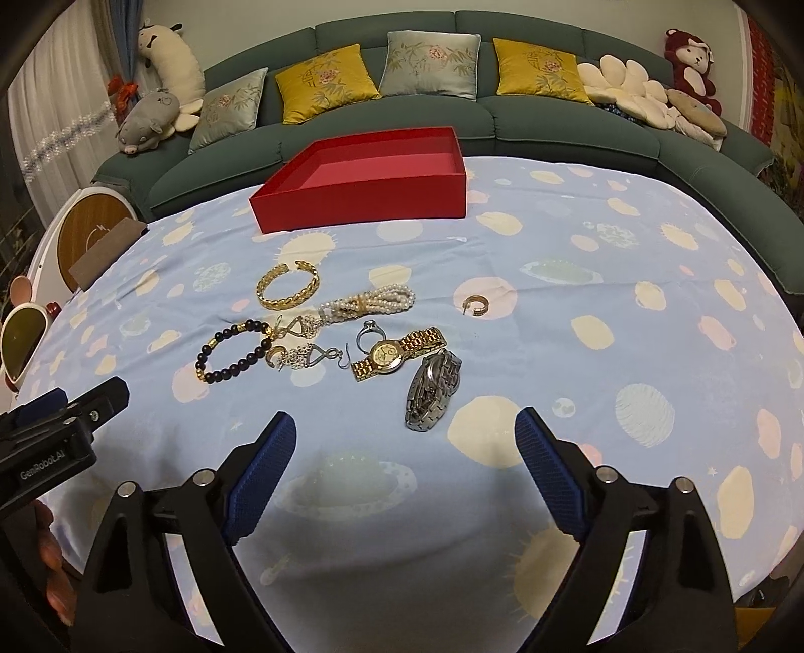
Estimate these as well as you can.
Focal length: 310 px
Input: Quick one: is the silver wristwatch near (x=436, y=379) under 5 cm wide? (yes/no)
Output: yes
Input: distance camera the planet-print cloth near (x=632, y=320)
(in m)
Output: It's about 0.191 m away.
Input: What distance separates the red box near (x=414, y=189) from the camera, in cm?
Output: The camera is 28.3 cm from the red box near (x=414, y=189).
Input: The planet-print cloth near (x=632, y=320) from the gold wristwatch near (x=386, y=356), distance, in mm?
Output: Just about 189 mm.
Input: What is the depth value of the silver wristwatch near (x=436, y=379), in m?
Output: 0.170 m.
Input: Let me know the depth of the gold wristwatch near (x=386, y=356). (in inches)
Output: Estimated at 7.6 in.
